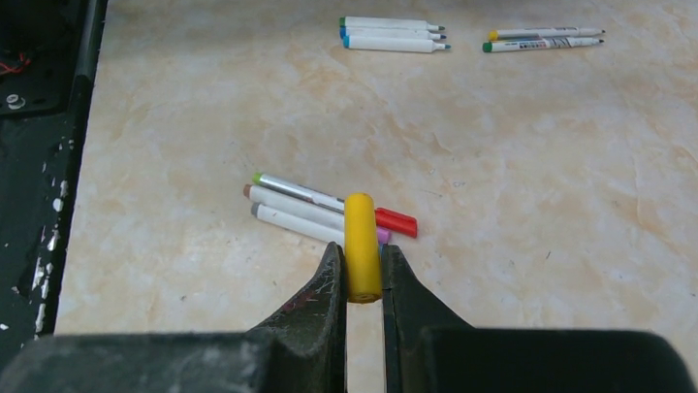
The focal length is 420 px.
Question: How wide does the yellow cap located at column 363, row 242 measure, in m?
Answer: Just about 0.011 m.

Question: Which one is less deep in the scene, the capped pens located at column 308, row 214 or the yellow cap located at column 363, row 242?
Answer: Closer: the yellow cap

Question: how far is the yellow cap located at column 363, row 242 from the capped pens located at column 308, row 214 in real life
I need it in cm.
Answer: That's roughly 19.7 cm.

